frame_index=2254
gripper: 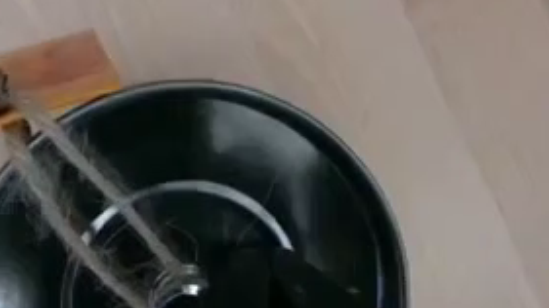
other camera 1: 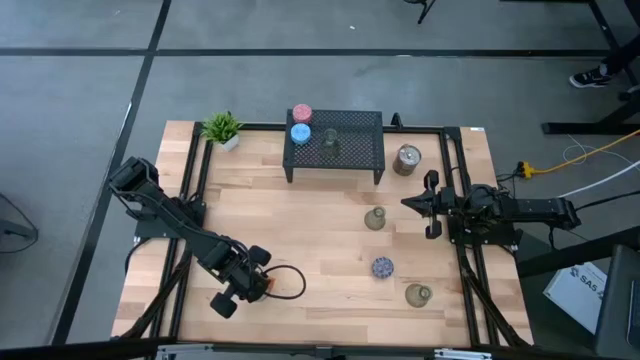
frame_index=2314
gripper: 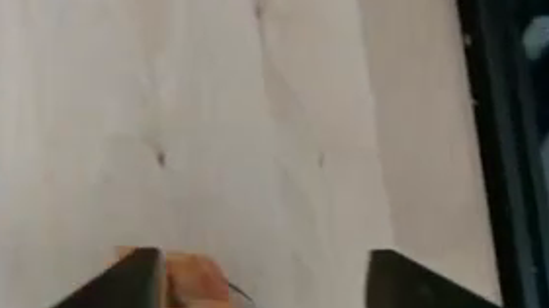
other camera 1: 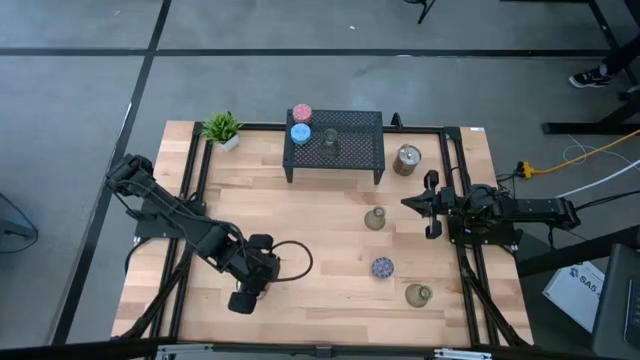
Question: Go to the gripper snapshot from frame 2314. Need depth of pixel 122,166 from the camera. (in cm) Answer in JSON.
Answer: {"result_cm": 25.8}

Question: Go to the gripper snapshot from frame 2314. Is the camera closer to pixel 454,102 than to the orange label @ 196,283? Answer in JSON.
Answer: {"result": false}

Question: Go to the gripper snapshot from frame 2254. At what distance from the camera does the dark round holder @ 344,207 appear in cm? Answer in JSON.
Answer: {"result_cm": 18.5}

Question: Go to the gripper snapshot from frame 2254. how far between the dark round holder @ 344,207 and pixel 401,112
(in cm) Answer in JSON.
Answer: {"result_cm": 4.0}

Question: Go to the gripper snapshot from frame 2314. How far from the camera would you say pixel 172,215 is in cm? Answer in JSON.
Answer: {"result_cm": 26.3}

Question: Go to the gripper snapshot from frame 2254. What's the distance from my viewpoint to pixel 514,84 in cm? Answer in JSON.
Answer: {"result_cm": 21.4}

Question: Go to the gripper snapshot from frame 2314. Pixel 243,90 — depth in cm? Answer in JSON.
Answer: {"result_cm": 27.5}

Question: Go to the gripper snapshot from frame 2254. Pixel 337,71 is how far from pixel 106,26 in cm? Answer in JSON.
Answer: {"result_cm": 7.1}

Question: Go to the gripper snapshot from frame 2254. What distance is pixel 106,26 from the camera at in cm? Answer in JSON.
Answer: {"result_cm": 18.0}

